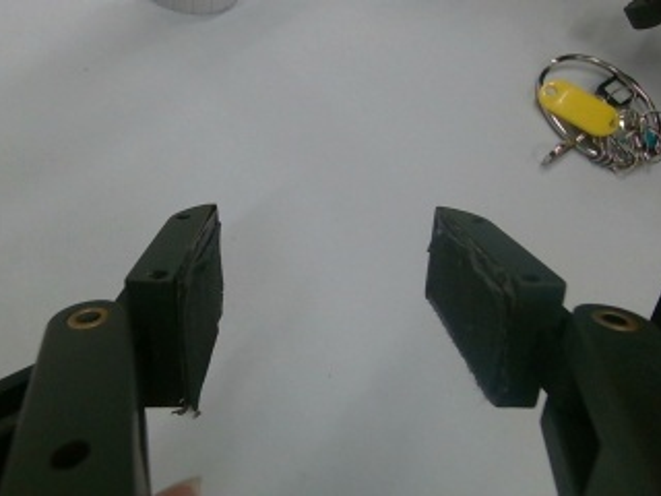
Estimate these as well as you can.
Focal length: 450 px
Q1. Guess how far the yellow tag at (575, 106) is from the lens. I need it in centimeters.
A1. about 26 cm

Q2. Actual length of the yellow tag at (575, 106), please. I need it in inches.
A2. about 2 in

